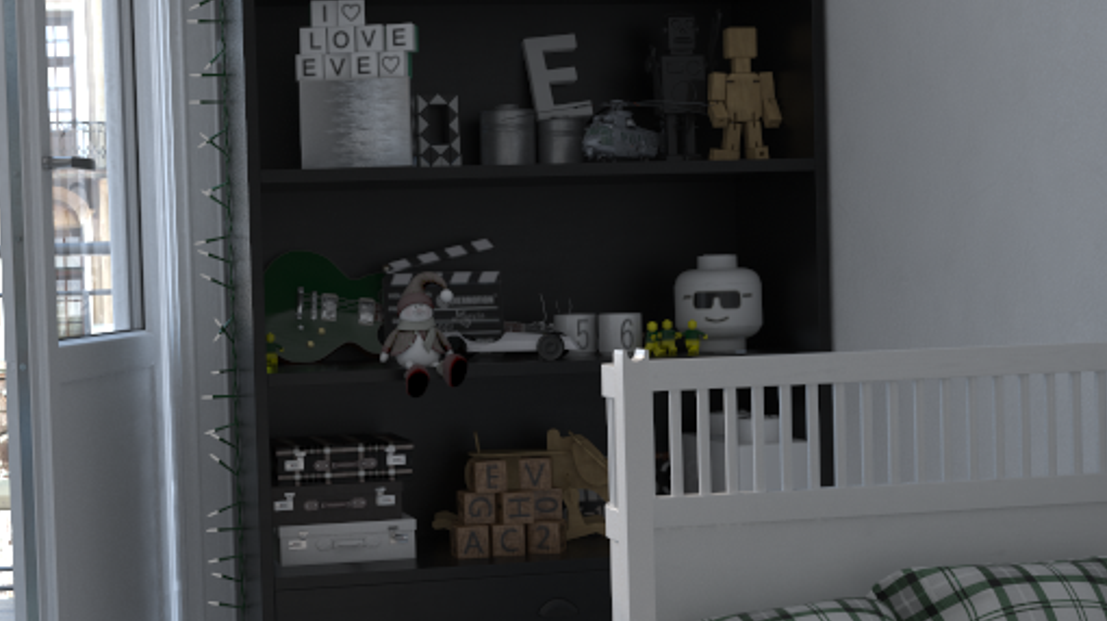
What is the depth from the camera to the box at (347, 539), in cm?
306.5
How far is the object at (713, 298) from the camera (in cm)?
314.2
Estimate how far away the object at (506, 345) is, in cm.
303.3
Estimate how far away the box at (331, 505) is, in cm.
305.9
